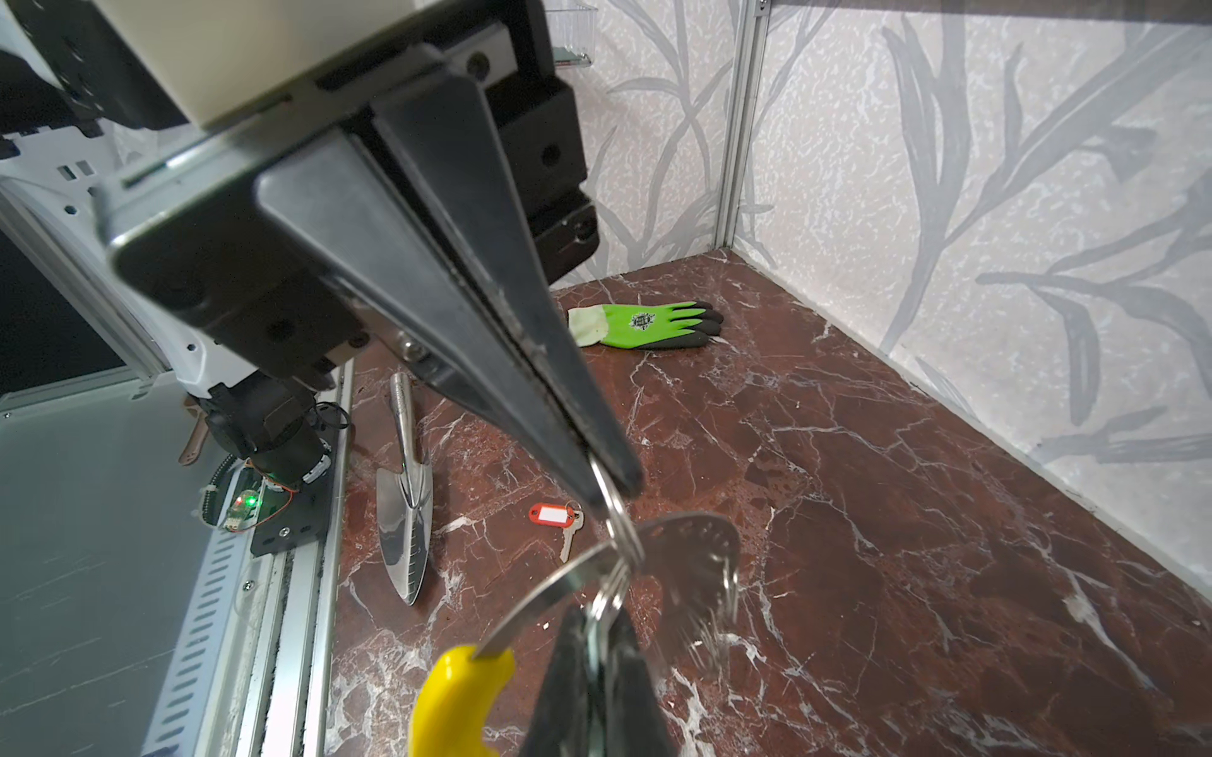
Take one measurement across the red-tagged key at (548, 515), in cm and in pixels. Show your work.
True span: about 4.8 cm
Edges: (529, 513), (574, 518)
Span in the image = sqrt((574 - 529)^2 + (518 - 513)^2) = 45 px
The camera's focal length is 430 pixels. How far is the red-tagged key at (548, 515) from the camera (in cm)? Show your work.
Distance = focal length * true span / span in the image = 430 * 4.8 / 45 = 45.9 cm
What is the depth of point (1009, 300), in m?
0.470
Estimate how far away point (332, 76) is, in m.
0.089
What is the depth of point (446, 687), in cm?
8.0
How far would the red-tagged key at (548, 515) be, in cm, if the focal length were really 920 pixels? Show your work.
Distance = focal length * true span / span in the image = 920 * 4.8 / 45 = 98.1 cm
